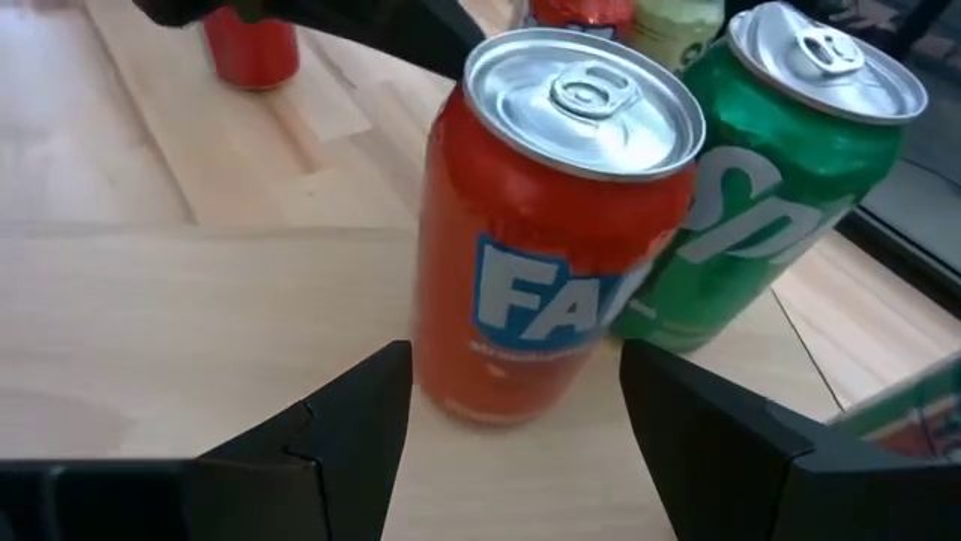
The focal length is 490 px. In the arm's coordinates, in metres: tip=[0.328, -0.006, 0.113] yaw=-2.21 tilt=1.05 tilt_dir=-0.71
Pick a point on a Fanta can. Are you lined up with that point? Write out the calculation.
Fanta can: at (548, 226)
Spot straight below the gripper: (478, 473)
Gap right in the picture ≈ 0.001 m
Gap up in the picture ≈ 0.017 m
Picture right, in the arm's axes = (cos(yaw), sin(yaw)) = (cos(-2.21), sin(-2.21)) = (-0.597, -0.803)
Picture up, in the arm's axes = (-sin(yaw), cos(yaw)) = (0.803, -0.597)
Move = gap right * picture right + gap up * picture up = 0.001 * (-0.597, -0.803) + 0.017 * (0.803, -0.597) = (0.013, -0.011) m
Goal = tip + move = (0.328, -0.006) + (0.013, -0.011) = (0.341, -0.017) m
Distance to move = sqrt(0.013^2 + (-0.011)^2) = 0.017 m
Lined up (within 0.02 m)? 0.017 < 0.02, so yes
